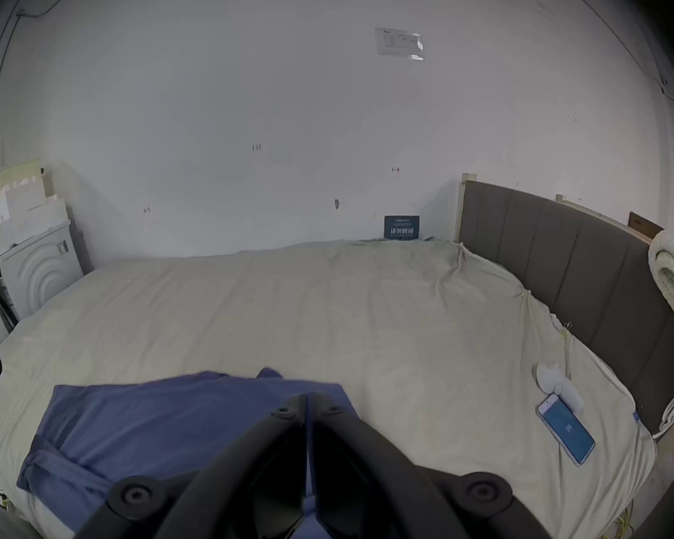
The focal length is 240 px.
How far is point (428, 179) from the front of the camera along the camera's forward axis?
3.520 feet

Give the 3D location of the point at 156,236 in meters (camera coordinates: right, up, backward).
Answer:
(-0.958, 0.196, -1.057)

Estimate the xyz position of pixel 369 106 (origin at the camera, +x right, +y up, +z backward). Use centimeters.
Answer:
(15.9, 72.0, -92.6)

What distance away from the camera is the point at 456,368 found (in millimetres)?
406

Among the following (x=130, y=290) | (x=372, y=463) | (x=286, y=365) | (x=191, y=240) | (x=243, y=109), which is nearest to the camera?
(x=372, y=463)

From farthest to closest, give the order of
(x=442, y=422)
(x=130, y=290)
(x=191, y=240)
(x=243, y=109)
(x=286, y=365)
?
1. (x=191, y=240)
2. (x=243, y=109)
3. (x=130, y=290)
4. (x=286, y=365)
5. (x=442, y=422)

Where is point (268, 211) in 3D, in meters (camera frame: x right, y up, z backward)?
(-0.311, 0.272, -1.075)

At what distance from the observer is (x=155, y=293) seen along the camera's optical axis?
0.682 m

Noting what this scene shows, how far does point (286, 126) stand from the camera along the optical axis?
0.934m

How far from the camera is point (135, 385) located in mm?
331

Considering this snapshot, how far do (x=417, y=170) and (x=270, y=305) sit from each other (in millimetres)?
905

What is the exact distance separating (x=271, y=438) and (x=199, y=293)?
0.751 metres

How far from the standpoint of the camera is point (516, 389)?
33.8 centimetres

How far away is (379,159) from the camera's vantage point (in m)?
1.026

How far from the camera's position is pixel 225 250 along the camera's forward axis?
112.4 centimetres

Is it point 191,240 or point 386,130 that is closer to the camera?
point 386,130

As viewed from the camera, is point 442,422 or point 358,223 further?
point 358,223

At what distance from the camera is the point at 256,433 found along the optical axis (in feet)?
0.211

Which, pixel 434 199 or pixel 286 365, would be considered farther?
pixel 434 199

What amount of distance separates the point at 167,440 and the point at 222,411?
0.356 feet

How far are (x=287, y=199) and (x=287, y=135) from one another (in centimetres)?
29.3

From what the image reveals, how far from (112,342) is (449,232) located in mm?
1447

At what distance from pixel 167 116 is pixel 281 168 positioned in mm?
653
